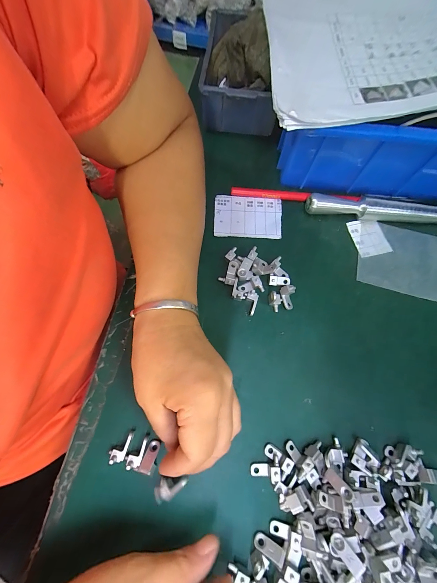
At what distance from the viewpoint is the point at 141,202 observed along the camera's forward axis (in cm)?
20.0

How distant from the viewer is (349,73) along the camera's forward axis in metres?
0.213

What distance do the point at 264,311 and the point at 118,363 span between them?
15.0 cm

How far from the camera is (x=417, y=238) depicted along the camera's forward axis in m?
0.270

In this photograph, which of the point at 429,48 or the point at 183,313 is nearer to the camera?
the point at 183,313

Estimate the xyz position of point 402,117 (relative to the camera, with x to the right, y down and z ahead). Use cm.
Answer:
(15.1, -14.2, 19.5)

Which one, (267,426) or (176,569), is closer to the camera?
(176,569)

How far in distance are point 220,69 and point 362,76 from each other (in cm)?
16.9

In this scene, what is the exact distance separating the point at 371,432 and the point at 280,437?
0.083 m

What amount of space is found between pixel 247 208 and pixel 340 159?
104mm

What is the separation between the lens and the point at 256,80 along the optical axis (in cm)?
26.8

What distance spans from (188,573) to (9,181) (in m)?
0.241

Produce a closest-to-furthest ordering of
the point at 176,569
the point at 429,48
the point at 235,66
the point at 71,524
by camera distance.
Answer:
the point at 176,569
the point at 71,524
the point at 429,48
the point at 235,66

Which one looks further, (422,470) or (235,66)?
(235,66)

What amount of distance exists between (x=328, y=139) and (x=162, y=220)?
6.52 inches

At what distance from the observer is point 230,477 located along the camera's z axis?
202 millimetres

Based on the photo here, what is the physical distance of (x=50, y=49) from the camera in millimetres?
111

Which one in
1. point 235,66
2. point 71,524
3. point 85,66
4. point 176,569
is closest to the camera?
point 85,66

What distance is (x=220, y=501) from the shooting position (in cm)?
19.6

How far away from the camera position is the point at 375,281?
25.5 cm

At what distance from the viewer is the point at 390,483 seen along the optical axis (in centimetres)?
19.7

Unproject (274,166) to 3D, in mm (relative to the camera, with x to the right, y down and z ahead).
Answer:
(69, -155, 296)

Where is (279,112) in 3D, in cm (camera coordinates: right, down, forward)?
(5.1, -14.8, 19.8)
